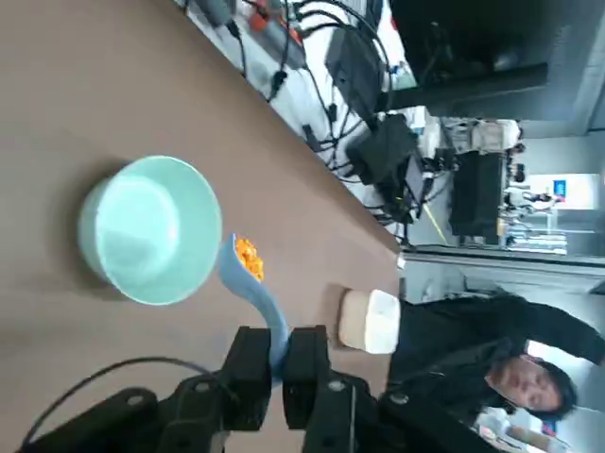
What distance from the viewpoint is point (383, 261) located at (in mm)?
922

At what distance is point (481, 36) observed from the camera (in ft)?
2.003

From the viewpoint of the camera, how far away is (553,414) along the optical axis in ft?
4.298

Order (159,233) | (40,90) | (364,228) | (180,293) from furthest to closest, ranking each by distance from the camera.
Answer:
(364,228)
(159,233)
(180,293)
(40,90)

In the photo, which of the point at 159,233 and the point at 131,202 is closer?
the point at 131,202

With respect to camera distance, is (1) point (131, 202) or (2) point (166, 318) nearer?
(1) point (131, 202)

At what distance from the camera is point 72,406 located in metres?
0.277

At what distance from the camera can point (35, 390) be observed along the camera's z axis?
0.255 meters

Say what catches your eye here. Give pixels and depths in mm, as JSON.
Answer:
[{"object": "round bowl", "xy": [151, 230], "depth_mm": 331}]

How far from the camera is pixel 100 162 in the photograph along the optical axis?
290 millimetres

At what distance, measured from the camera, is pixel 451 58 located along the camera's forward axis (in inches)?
26.80

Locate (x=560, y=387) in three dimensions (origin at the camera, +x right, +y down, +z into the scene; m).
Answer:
(0.910, 0.563, 1.295)

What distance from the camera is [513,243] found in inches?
272.84

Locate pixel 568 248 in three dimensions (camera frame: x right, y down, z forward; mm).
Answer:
(4737, 329, 6522)

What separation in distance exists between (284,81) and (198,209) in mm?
242

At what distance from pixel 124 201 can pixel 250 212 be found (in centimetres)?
17.3

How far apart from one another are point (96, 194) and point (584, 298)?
8.425 metres

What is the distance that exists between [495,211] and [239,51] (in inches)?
252.82
